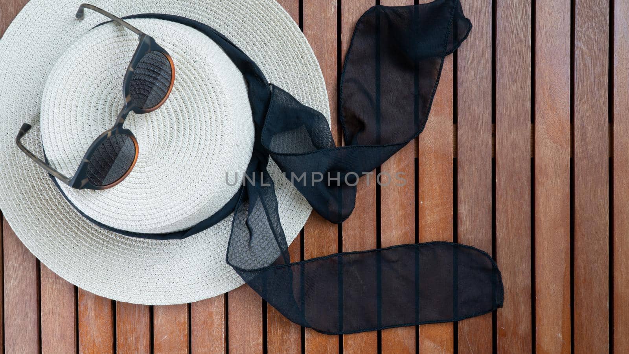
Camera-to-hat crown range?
About 43.9 centimeters from the camera.
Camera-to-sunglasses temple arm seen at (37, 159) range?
About 41.2 centimeters from the camera.
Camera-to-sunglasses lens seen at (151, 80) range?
About 42.6 centimeters from the camera.
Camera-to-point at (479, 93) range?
About 56.6 centimeters from the camera.
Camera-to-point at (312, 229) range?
About 56.0 centimeters from the camera.
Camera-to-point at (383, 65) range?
About 55.0 centimeters from the camera.
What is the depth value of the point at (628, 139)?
57.6 centimeters or so.
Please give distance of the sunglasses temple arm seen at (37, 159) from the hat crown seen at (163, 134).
The distance is about 10.3 centimeters.
